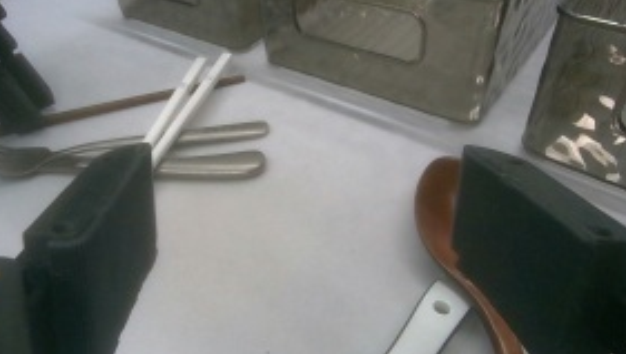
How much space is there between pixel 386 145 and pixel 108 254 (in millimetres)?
213

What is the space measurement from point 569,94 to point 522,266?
6.51 inches

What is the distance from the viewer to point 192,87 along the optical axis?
1.042ft

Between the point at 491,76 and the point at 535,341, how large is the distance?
0.649 ft

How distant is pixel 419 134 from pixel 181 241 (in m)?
0.141

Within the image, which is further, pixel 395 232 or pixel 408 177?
pixel 408 177

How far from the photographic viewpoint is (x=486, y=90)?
10.33 inches

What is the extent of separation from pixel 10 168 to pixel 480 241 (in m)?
0.263

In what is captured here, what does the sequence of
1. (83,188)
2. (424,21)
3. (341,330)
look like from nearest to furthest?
(83,188)
(341,330)
(424,21)

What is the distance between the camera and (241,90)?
1.039 feet

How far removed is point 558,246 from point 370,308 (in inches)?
5.13

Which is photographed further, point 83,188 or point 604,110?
point 604,110

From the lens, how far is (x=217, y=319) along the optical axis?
200 mm

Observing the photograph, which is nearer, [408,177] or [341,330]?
[341,330]

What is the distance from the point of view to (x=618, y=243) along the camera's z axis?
0.072 m

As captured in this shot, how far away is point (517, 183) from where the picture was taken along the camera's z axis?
0.088 meters

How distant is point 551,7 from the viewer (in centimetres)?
31.7

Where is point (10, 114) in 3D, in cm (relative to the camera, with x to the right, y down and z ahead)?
(-18.8, -3.8, 28.0)

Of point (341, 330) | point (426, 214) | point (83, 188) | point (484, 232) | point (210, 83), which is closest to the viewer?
point (83, 188)

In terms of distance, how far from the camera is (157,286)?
0.212 metres

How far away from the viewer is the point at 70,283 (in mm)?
64

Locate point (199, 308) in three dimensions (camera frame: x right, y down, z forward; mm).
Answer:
(-48, 55, 203)

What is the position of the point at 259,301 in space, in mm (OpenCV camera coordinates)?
(-23, 52, 205)
